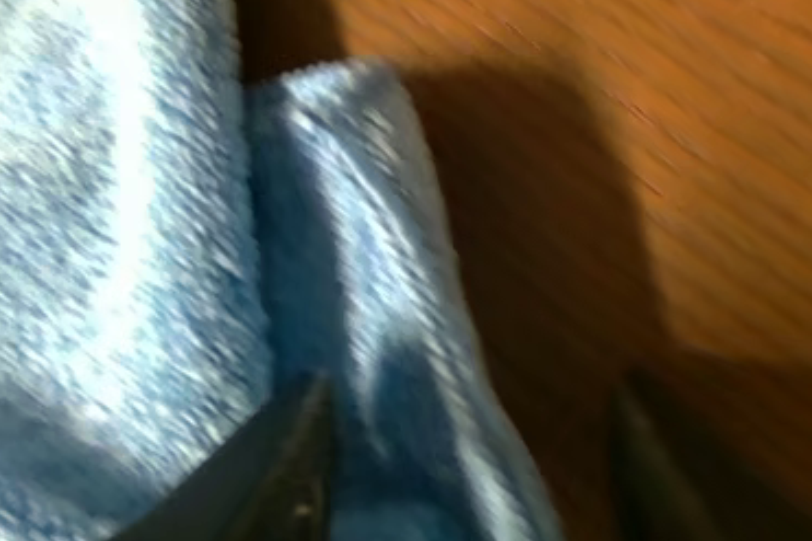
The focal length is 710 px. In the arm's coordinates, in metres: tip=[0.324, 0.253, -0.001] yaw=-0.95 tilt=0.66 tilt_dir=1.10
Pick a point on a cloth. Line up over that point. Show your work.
Cloth: pixel (36, 325)
Going straight down, the gripper lands at: (463, 425)
Offset right in the picture: about -0.080 m
Offset up in the picture: about 0.010 m
Picture right, in the arm's axes = (cos(yaw), sin(yaw)) = (cos(-0.95), sin(-0.95)) = (0.582, -0.813)
Picture up, in the arm's axes = (-sin(yaw), cos(yaw)) = (0.813, 0.582)
Move = offset right * picture right + offset up * picture up = -0.080 * (0.582, -0.813) + 0.010 * (0.813, 0.582) = (-0.038, 0.071) m
Target = tip + move = (0.324, 0.253) + (-0.038, 0.071) = (0.286, 0.324) m
Distance to move = sqrt((-0.038)^2 + 0.071^2) = 0.081 m
Lined up already (within 0.02 m)? 0.081 >= 0.02, so no
